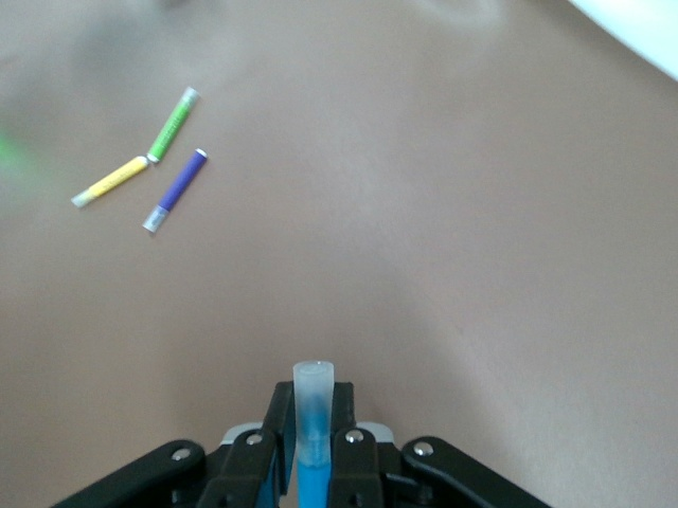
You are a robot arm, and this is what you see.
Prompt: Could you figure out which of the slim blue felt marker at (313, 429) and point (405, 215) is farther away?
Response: point (405, 215)

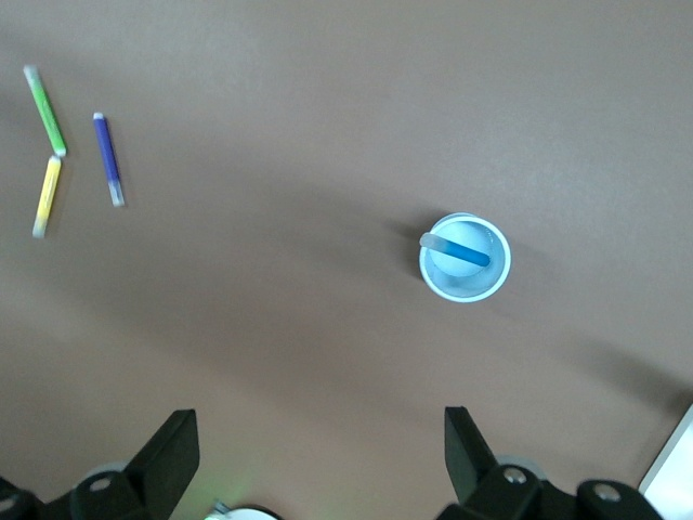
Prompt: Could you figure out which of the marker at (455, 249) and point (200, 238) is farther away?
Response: point (200, 238)

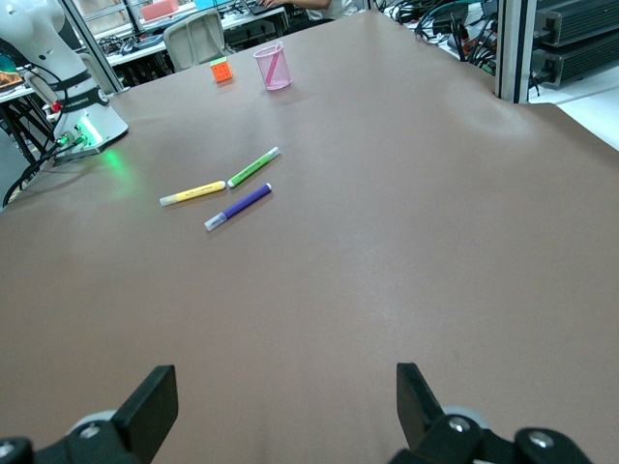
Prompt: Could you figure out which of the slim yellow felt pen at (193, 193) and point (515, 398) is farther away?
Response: slim yellow felt pen at (193, 193)

